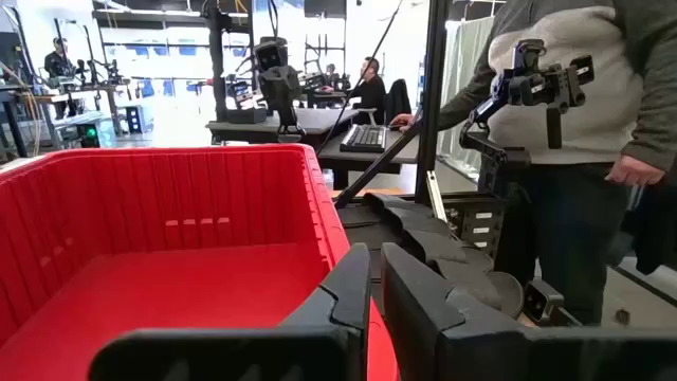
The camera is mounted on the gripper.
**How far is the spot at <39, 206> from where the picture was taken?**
49.8 cm

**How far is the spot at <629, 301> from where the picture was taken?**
174.9 cm

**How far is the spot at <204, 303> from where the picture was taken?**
51.3 cm

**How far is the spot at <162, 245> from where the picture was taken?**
66.1 cm

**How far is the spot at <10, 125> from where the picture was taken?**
347.7 cm

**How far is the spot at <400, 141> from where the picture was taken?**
82.5 cm

